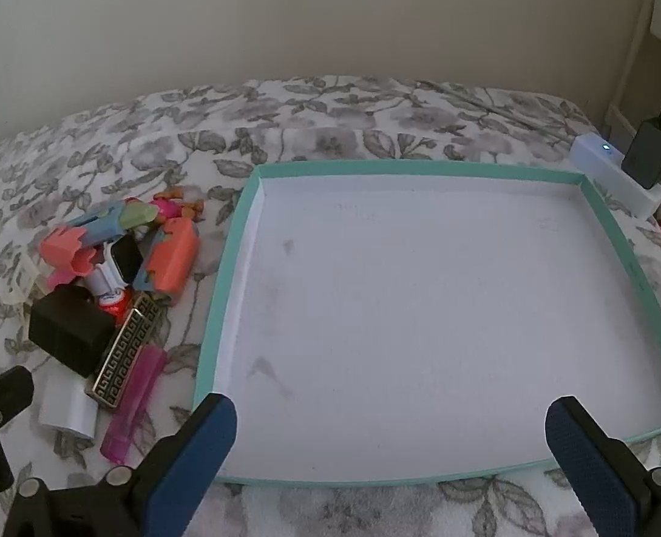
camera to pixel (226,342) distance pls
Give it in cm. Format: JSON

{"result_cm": 22.3}

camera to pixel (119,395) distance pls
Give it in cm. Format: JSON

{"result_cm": 19.8}

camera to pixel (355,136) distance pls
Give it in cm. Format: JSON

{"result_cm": 35.5}

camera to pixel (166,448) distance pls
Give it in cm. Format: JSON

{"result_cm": 7.6}

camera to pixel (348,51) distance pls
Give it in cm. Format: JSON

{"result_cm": 49.4}

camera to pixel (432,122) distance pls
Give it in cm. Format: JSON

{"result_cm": 38.7}

